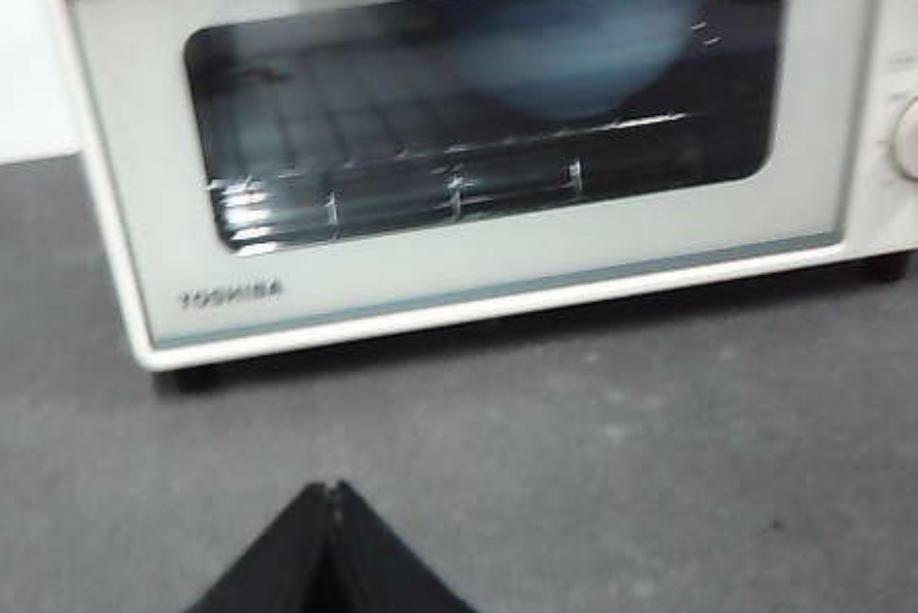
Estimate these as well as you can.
Measured sideways from the fingers, the position of the blue bowl at x=570, y=44 is 8.7 centimeters right.
Measured along the approach axis, the fingertips are short of the blue bowl at x=570, y=44 by 24.8 centimeters.
In its own frame, the gripper should go toward the oven at x=477, y=75 by 5.4 centimeters right and 3.6 centimeters up.
